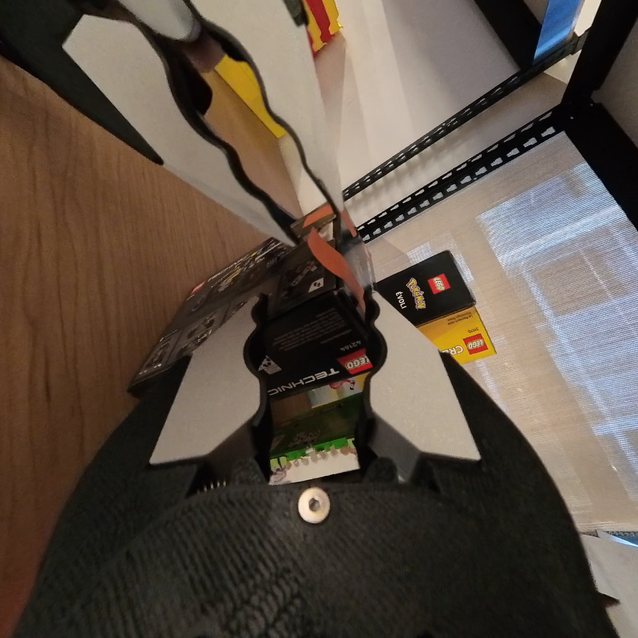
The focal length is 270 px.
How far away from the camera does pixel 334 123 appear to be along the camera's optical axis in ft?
2.498

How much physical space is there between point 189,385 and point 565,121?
0.759 meters

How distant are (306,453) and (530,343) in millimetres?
517

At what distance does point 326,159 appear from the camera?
0.114m

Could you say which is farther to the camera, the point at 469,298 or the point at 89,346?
the point at 469,298

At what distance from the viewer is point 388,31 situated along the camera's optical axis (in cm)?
70.7

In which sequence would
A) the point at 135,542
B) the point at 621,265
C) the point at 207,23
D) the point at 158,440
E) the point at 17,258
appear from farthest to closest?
the point at 621,265 → the point at 17,258 → the point at 207,23 → the point at 158,440 → the point at 135,542

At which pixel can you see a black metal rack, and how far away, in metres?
[473, 171], 0.566 metres

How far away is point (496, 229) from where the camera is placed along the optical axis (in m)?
0.549

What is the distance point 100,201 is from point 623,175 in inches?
29.99

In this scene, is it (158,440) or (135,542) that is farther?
(158,440)

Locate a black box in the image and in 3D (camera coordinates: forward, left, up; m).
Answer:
(438, 286), at (0.329, -0.147, 0.040)

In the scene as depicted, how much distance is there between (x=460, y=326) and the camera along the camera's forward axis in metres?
0.327

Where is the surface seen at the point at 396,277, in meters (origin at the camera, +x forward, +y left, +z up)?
(0.355, -0.103, 0.054)

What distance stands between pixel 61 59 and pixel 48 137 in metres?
0.221

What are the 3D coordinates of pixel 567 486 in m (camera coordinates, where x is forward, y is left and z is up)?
(0.478, -0.444, -0.300)

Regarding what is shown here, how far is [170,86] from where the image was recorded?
96mm

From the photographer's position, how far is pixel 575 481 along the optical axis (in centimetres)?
47.5

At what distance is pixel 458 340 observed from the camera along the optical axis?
32.7 cm
